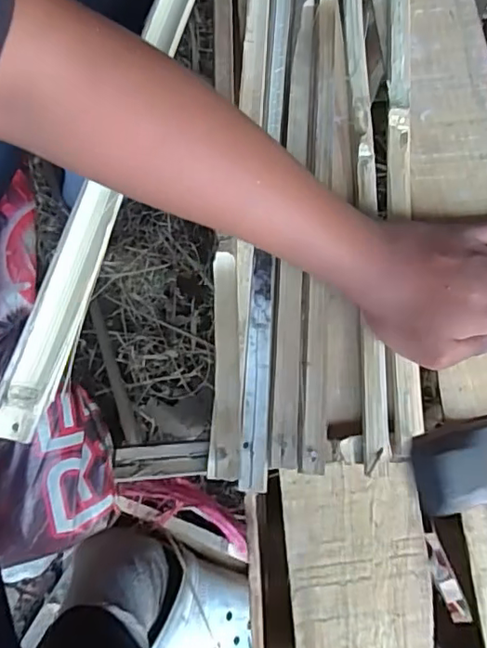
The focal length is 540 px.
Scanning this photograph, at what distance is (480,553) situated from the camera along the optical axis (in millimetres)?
396

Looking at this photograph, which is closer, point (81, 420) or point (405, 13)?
point (405, 13)

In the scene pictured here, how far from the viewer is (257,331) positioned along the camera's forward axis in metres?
0.400

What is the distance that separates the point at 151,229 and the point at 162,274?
0.215ft

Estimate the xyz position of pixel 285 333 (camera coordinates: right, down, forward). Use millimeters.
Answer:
(32, 1, 398)

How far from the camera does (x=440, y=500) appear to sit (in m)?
0.261

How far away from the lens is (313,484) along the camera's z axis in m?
0.408

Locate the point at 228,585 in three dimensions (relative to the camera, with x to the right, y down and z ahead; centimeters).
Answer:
(-1.3, 27.1, 69.3)

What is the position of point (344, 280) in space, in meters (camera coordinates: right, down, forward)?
(0.067, -0.033, 0.353)

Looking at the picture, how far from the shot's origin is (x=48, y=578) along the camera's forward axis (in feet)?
2.613

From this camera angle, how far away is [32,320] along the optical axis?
1.356 ft

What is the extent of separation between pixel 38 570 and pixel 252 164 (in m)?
0.669

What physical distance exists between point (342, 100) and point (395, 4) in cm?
10.3

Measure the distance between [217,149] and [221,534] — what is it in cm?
56.4

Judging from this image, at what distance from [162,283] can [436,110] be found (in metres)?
0.432

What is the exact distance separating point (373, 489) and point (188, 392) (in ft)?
1.279

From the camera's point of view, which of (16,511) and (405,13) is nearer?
(405,13)

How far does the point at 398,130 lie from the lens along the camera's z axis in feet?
1.328

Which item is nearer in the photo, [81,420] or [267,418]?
[267,418]

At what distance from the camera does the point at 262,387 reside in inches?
15.60

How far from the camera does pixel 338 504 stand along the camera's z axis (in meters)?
0.406
